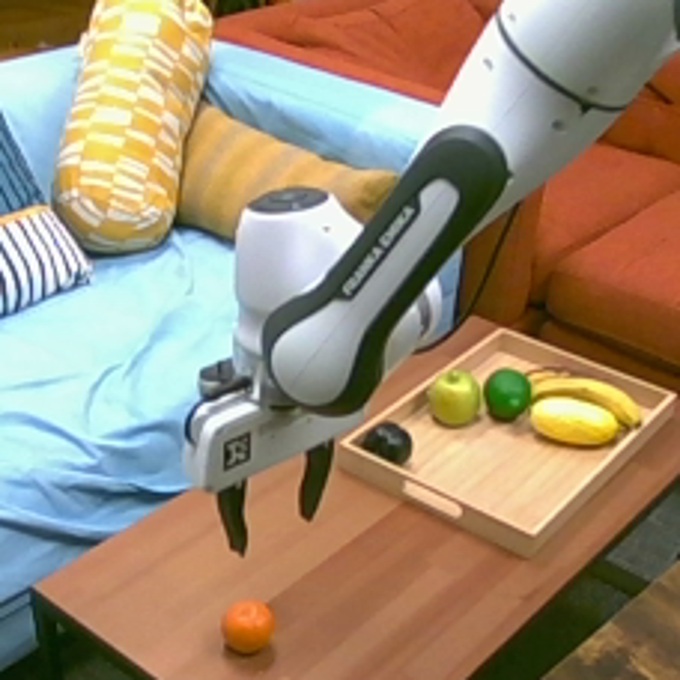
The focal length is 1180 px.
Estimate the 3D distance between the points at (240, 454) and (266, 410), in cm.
4.7
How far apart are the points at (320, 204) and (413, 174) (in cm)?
16.8
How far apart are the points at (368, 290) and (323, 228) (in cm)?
12.9
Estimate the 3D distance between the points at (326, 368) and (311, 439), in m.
0.238
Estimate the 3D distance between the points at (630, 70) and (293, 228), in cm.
29.3
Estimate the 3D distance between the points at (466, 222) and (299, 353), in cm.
16.0
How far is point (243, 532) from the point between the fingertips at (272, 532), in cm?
5.7
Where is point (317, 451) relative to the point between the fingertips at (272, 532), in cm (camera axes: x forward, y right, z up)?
-2.9, 4.3, 8.0
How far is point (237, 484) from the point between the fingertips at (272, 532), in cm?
10.5
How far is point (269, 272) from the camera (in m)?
0.972
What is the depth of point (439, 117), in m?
0.810
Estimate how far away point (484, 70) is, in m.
0.793
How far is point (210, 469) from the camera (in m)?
1.039
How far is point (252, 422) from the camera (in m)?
1.047
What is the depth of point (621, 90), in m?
0.784
